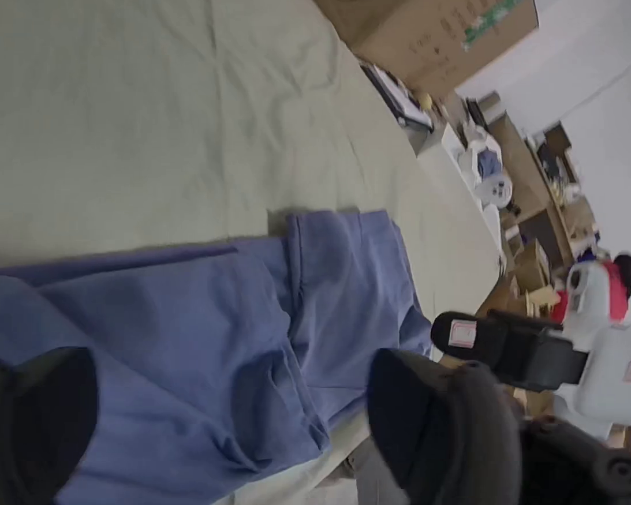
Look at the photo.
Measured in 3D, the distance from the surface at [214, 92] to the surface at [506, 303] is 136 centimeters.
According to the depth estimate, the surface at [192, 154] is 24 centimeters from the camera.
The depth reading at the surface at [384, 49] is 67 centimeters.
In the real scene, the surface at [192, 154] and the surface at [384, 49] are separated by 65 centimeters, point to point.
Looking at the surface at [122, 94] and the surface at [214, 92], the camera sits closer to the surface at [122, 94].
